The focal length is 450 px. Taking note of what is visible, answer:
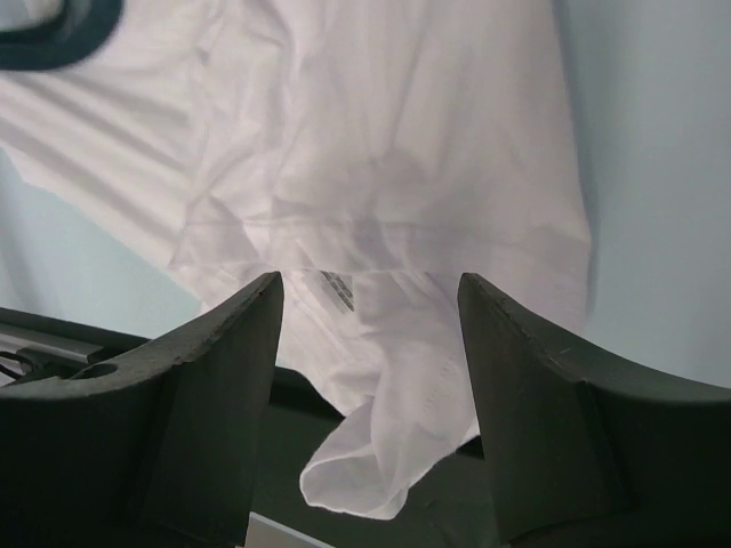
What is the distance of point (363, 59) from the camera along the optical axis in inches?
8.24

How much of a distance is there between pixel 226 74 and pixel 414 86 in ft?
0.359

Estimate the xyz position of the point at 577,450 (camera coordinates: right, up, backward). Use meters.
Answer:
(0.031, -0.026, -0.066)

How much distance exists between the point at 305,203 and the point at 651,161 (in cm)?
15.8

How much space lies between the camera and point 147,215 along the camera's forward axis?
0.320 metres

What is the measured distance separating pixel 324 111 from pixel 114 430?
7.83 inches

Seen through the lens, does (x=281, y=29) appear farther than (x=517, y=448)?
Yes

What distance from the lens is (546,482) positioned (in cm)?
7.9

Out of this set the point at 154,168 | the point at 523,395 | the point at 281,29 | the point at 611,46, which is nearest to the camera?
the point at 523,395

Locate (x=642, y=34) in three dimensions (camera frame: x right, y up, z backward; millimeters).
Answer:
(101, 90, -165)

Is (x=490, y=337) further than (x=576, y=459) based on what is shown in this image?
Yes

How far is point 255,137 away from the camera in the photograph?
248 millimetres

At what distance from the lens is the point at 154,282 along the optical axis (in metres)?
0.342

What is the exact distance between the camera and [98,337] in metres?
0.406

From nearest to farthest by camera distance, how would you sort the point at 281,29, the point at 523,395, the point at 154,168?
the point at 523,395, the point at 281,29, the point at 154,168

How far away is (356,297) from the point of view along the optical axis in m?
0.237

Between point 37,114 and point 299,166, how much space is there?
23.5 cm

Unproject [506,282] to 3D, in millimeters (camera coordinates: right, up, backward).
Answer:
(65, -2, -212)

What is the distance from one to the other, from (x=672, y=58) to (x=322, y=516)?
0.314m

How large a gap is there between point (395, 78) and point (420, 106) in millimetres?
18

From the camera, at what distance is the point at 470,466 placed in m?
0.237

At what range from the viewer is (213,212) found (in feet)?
0.876

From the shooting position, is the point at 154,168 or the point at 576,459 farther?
the point at 154,168
